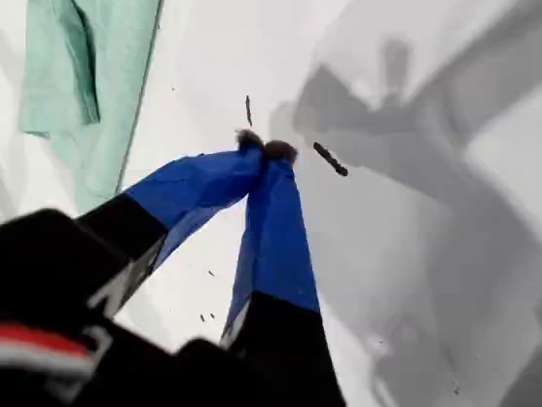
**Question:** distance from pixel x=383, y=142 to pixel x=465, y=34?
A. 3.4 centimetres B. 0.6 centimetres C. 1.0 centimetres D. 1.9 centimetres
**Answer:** A.

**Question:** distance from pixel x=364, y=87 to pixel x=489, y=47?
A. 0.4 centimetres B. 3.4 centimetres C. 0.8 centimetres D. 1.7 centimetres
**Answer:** B.

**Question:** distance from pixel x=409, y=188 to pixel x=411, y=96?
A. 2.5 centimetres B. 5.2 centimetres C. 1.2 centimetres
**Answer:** A.

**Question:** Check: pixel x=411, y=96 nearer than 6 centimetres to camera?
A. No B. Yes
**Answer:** A.

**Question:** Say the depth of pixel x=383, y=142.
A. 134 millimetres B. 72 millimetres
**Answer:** A.

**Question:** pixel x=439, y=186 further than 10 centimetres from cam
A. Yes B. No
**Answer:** A.

